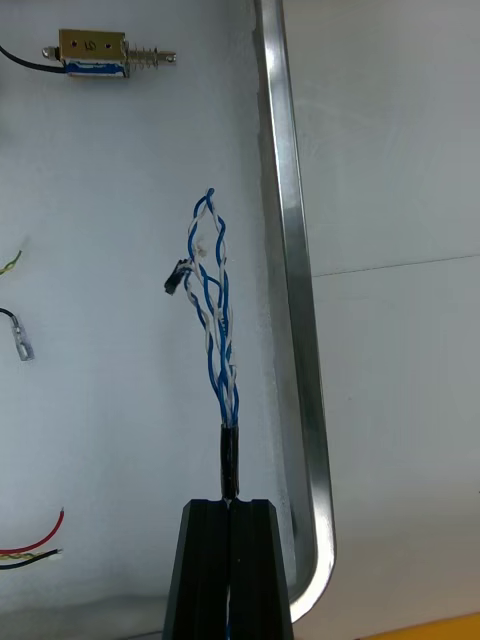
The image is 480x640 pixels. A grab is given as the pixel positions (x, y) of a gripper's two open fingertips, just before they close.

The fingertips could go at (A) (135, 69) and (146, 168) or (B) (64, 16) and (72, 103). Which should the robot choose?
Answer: B

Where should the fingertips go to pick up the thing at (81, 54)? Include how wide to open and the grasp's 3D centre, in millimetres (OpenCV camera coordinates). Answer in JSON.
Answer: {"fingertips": [[110, 26], [112, 98]], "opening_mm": 35, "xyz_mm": [-59, -126, 192]}

